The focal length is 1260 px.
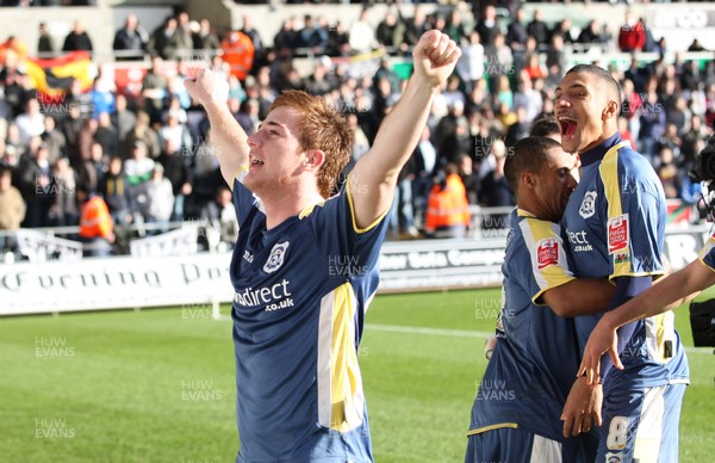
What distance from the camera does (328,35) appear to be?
2783 centimetres

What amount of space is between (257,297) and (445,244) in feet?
57.6

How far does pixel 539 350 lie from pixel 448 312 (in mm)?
13614

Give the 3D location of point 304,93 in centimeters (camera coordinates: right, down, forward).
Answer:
(-20, -53, 485)

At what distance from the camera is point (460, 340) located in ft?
51.4

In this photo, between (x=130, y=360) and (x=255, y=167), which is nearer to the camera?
(x=255, y=167)

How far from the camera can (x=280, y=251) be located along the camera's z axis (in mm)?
4562

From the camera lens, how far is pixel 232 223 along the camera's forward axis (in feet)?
70.4

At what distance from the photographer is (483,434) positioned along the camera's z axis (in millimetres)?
5262

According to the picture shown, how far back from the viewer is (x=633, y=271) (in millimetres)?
4879

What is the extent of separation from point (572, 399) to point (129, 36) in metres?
23.3

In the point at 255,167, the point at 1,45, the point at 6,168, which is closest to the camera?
the point at 255,167

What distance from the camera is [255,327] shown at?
459 centimetres

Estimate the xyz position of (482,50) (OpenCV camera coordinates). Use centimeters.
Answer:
(266, -386, 2700)

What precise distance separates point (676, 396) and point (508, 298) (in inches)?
31.7

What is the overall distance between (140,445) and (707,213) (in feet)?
20.6

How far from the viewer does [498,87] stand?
26.2m

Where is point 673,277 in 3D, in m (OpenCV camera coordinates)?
(1.14, 0.17, 4.57)

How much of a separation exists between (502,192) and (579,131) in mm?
18440

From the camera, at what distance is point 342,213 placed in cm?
435

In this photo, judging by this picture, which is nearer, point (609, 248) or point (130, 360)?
point (609, 248)

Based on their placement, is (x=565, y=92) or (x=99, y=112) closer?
(x=565, y=92)

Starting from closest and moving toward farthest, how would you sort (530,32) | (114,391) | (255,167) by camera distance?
(255,167) → (114,391) → (530,32)
